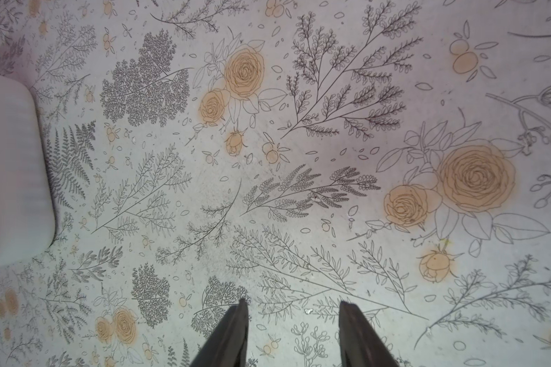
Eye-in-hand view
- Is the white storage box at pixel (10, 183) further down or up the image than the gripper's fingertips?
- up
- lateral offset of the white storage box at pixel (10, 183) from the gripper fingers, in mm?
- left: 326 mm
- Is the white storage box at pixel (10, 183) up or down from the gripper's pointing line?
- down
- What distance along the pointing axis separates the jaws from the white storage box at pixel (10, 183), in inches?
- 7.1 in
